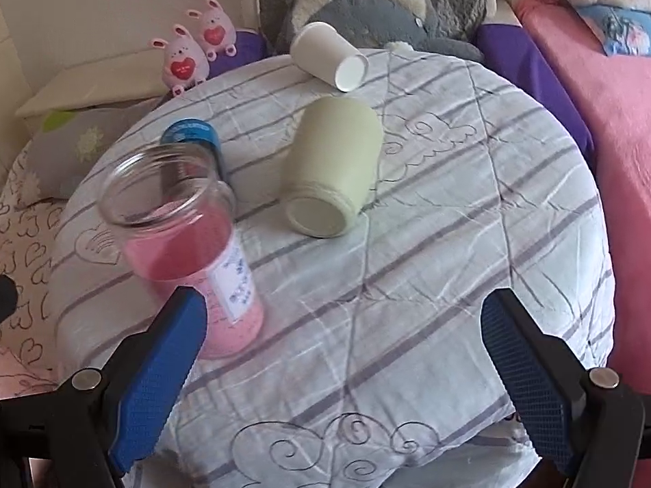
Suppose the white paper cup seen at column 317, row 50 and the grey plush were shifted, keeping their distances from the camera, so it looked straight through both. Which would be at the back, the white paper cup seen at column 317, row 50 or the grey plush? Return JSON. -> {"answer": "the grey plush"}
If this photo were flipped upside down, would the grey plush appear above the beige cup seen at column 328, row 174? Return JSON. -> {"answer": "no"}
